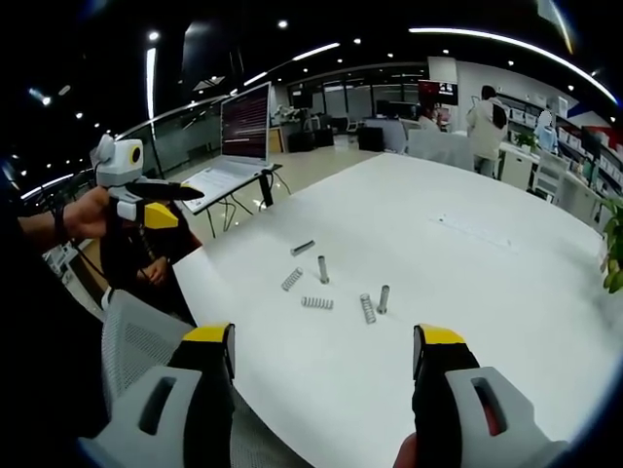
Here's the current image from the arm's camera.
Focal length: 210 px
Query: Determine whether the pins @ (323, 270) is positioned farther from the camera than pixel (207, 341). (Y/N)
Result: Y
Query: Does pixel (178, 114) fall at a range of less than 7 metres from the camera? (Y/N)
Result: Y
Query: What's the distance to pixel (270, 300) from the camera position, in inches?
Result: Roughly 13.9 inches from the viewpoint.
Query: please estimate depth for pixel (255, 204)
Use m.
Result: I'd say 2.599 metres.
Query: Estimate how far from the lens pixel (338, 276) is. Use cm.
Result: I'd estimate 38.4 centimetres.
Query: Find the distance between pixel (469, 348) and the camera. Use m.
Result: The depth is 0.215 metres.
